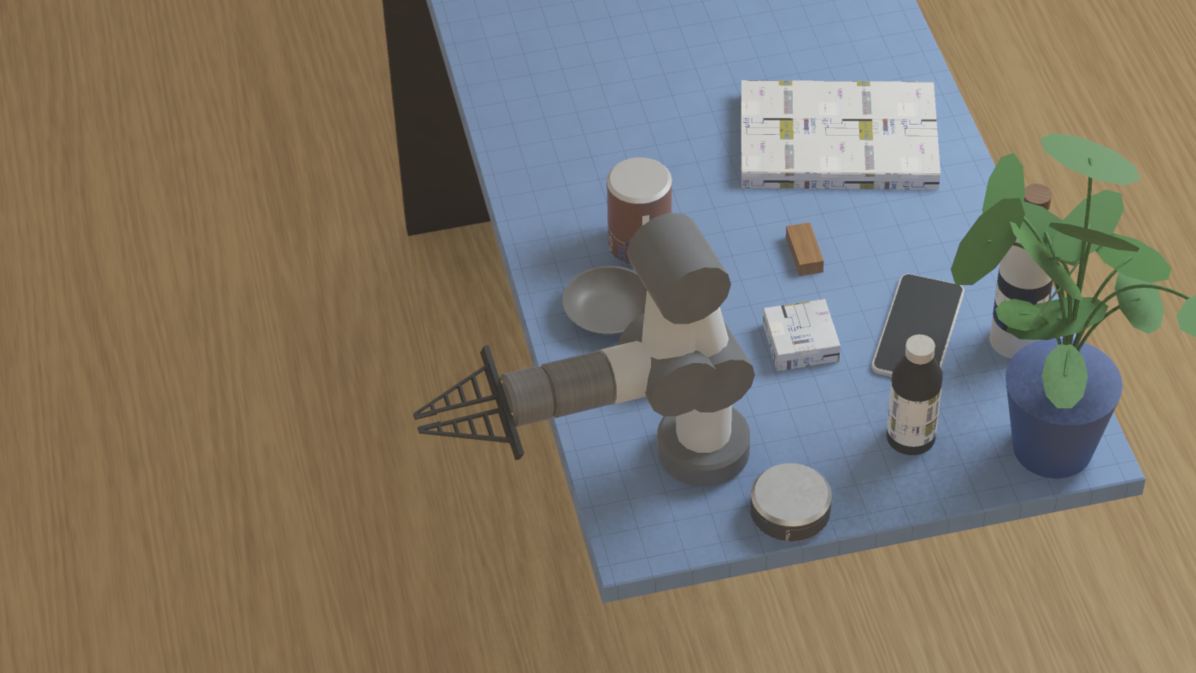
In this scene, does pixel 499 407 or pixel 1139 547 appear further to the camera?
pixel 1139 547

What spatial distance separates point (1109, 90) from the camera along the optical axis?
455.0 cm

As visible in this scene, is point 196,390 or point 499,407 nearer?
point 499,407

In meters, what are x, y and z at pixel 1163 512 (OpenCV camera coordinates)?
(0.833, 0.259, 3.941)

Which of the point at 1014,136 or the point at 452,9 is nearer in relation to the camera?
the point at 452,9

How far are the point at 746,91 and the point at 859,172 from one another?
7.52 inches

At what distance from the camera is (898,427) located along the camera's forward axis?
9.415 feet

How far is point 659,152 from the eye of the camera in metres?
3.22

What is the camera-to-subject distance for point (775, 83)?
10.683 feet

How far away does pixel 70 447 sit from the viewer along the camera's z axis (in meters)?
4.07

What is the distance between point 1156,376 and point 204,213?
5.094ft

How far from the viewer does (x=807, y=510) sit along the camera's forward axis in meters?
2.80

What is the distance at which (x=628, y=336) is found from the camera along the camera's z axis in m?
2.76

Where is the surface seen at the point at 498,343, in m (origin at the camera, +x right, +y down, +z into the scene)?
(-0.156, 0.011, 4.190)

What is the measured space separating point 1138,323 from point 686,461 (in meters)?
0.49

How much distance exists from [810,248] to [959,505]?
0.39 meters

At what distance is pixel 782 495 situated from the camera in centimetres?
281.6
